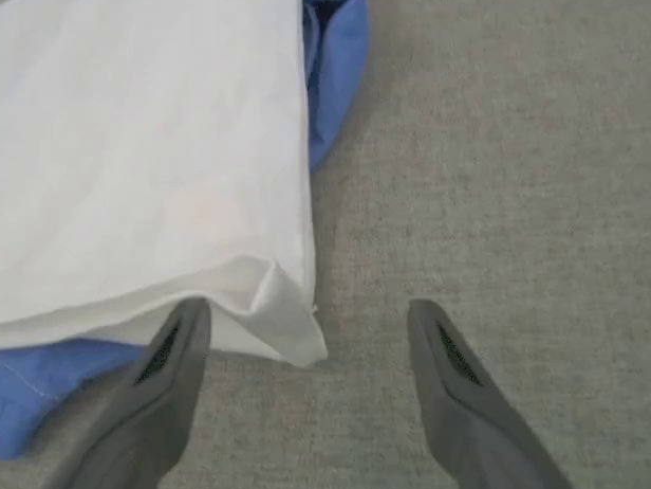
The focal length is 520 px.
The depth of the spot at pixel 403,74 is 190 mm.
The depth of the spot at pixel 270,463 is 127 mm.
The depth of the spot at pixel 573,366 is 123 mm.
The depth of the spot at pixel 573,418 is 118 mm.
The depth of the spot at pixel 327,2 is 179 mm.
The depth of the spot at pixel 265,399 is 135 mm.
